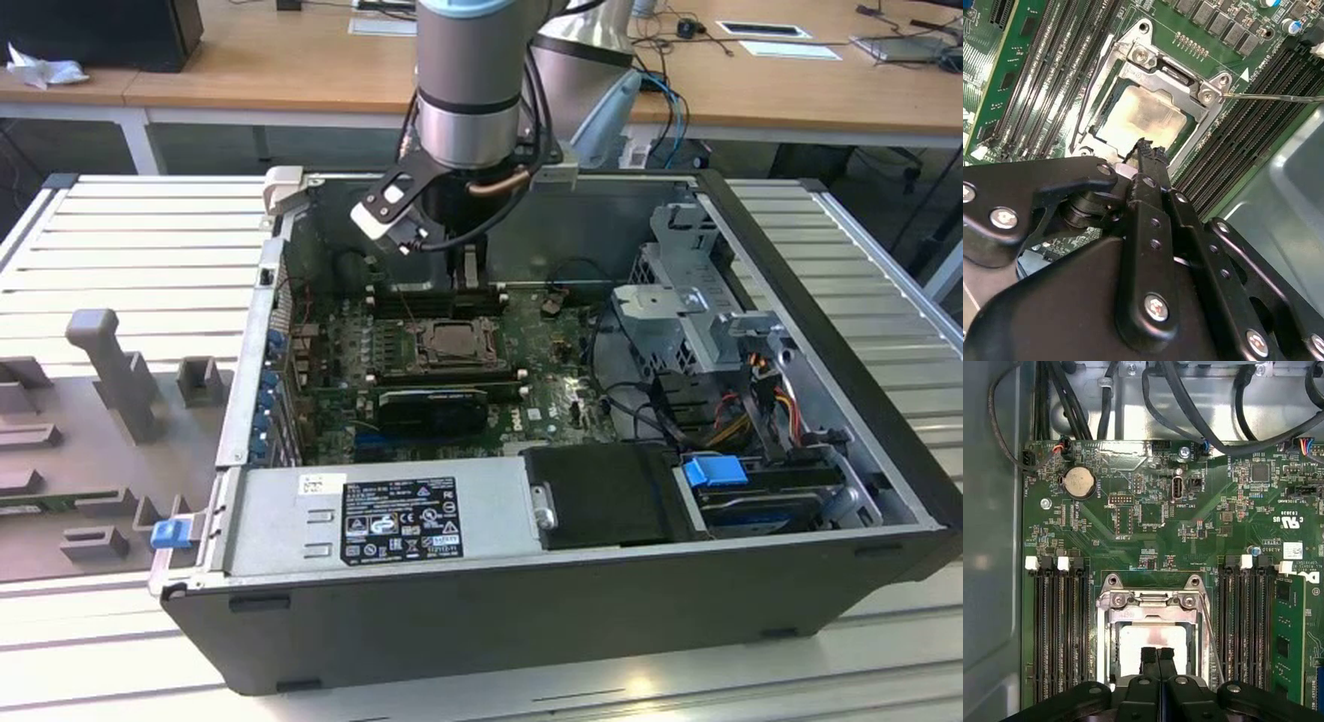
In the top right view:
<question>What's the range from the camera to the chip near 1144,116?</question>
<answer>0.180m</answer>
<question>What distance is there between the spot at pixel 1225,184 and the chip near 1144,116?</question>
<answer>0.080m</answer>
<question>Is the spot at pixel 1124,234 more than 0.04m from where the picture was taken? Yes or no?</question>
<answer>Yes</answer>
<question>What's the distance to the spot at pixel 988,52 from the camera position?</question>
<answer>0.160m</answer>
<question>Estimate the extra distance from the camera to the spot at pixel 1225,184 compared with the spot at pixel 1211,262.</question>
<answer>0.131m</answer>
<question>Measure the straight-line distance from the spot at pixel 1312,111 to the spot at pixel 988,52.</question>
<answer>0.198m</answer>
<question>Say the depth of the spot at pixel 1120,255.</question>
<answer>0.081m</answer>
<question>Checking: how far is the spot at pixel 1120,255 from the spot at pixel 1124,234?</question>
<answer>0.011m</answer>
